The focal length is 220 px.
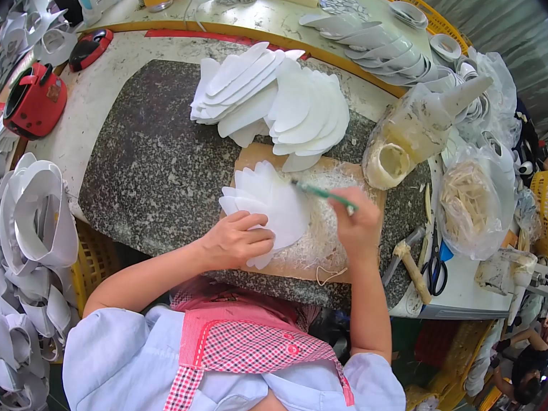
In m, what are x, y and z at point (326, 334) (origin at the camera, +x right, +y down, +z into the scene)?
(0.196, 0.478, 0.704)

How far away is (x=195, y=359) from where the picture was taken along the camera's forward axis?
17.3 centimetres

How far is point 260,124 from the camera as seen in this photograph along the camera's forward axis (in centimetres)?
36.6

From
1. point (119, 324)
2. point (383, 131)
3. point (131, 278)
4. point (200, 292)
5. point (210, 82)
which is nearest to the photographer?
point (119, 324)

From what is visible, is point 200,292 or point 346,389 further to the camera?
point 200,292

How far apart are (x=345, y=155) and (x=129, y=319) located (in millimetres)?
429

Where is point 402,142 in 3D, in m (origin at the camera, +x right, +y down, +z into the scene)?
(0.231, -0.115, 0.338)

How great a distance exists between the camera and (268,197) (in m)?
0.35

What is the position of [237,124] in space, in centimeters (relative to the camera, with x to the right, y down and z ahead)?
(-5.7, -12.7, 32.7)

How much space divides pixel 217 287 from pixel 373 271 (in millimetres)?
298

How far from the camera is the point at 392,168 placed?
365mm

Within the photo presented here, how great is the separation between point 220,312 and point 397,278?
351 mm

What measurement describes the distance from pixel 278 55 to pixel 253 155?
18.8cm

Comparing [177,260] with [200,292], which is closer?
[177,260]

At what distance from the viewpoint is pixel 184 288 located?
42.4 centimetres

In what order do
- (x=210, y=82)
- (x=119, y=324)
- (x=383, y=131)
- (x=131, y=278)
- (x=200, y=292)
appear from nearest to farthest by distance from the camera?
(x=119, y=324), (x=131, y=278), (x=210, y=82), (x=383, y=131), (x=200, y=292)

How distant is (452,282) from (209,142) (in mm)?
665

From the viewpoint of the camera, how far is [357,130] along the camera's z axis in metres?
0.40

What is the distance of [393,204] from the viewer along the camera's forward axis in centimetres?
39.8

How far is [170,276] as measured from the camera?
28.0cm

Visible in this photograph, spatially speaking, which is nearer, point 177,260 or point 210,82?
point 177,260

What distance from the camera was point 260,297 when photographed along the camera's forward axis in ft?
1.37

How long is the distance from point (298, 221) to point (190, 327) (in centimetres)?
23.0
